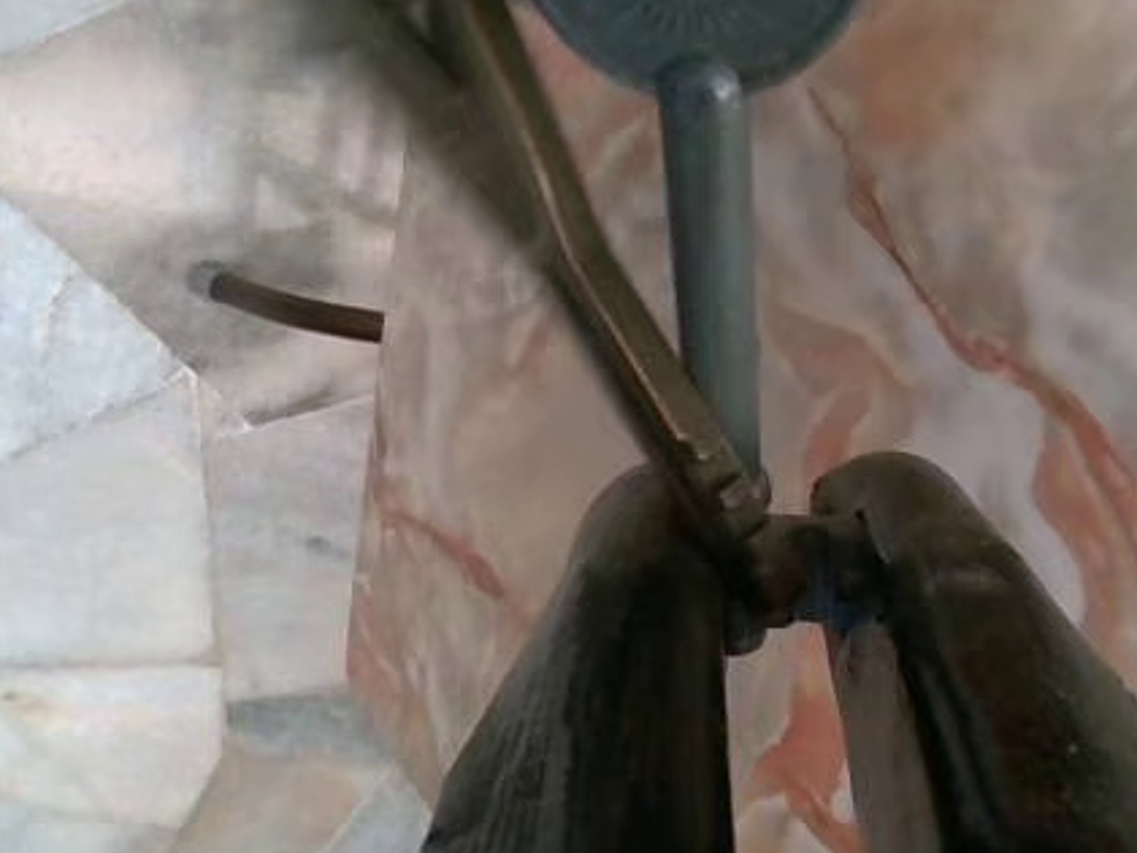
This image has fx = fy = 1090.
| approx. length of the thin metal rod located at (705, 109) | 3 centimeters. |
